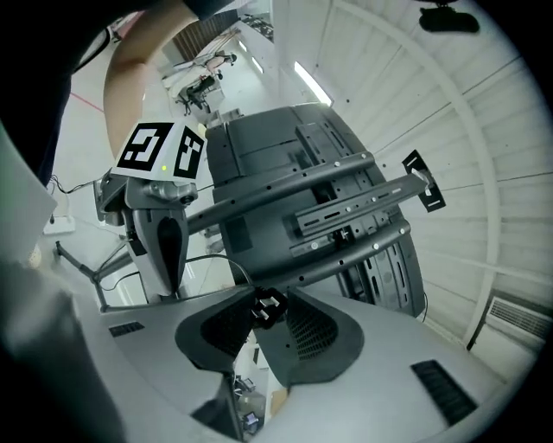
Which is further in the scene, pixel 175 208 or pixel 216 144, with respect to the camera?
pixel 216 144

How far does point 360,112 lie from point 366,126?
23.7 cm

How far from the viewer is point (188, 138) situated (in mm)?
115

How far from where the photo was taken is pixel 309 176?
12.18 inches

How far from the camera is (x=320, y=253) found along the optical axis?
0.361m

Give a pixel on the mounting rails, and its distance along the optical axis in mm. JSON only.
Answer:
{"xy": [346, 203], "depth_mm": 333}

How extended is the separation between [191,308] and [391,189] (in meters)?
0.517

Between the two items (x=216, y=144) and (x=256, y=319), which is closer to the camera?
(x=256, y=319)

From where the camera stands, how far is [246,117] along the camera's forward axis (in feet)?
1.860

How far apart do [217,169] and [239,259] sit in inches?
13.55

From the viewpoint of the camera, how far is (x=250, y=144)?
0.510 m

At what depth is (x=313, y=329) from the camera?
0.234 ft

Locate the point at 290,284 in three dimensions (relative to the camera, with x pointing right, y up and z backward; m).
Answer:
(0.035, -0.132, -0.260)

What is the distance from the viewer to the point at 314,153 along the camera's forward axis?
1.238 feet

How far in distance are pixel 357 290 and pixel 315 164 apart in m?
0.426

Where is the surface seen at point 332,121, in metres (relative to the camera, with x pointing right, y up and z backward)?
(0.299, 0.513, -0.550)

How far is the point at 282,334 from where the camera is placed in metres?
0.320

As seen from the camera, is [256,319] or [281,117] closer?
[256,319]
